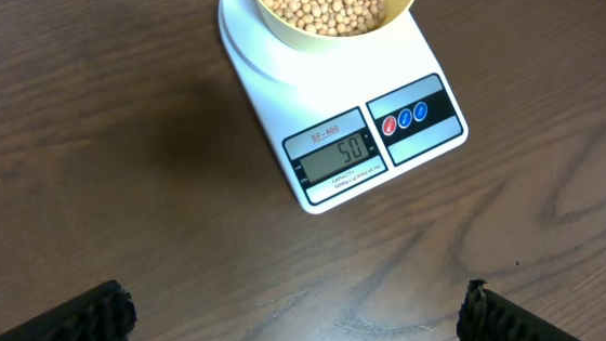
### For alignment with the bowl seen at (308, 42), how should the TCP move sideways and vertically in the tool frame? Measure in mm.
6 mm right, then 54 mm up

### To point the jaws dead-on at the white scale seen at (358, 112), how much should they move horizontally and vertically in the gripper's frame? Measure in mm.
45 mm right, then 2 mm up

### Determine if the end effector, advanced 300 mm along its pointing direction, would still be short of the bowl.
no

